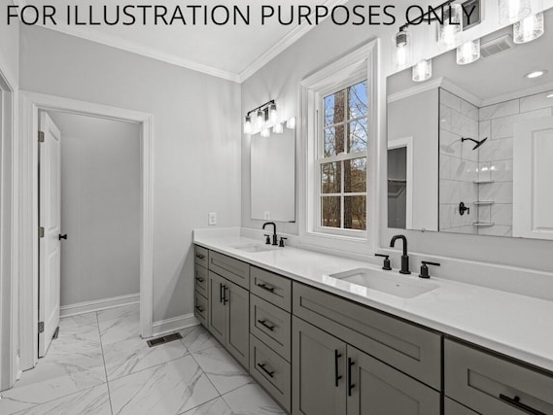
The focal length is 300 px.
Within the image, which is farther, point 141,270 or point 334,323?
point 141,270

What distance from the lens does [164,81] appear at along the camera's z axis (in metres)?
2.78

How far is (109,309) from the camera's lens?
130 inches

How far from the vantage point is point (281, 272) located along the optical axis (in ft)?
5.32

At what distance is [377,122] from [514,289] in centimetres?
108

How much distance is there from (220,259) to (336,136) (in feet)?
4.31

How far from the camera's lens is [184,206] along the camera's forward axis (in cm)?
287

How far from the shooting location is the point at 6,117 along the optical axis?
6.37 feet

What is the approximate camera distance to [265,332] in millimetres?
1766

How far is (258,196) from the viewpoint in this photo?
2.92 meters

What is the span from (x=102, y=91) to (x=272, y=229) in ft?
6.09

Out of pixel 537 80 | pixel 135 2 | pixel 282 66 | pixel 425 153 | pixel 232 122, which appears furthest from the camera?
pixel 232 122

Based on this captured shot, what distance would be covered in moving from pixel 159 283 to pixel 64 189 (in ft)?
4.85

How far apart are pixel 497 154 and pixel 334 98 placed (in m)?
1.28

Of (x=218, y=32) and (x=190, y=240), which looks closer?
(x=218, y=32)

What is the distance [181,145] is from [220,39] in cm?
99

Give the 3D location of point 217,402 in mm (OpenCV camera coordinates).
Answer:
(-356, 1174, 1786)

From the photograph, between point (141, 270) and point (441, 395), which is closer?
point (441, 395)

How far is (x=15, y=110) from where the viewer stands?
80.0 inches

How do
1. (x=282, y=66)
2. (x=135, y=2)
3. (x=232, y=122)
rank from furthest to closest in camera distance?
(x=232, y=122)
(x=282, y=66)
(x=135, y=2)

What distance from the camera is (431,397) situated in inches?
37.2

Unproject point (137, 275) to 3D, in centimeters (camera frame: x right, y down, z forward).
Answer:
(-167, 82, 358)

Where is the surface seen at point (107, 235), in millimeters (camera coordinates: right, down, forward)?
(-1907, 319, 3362)
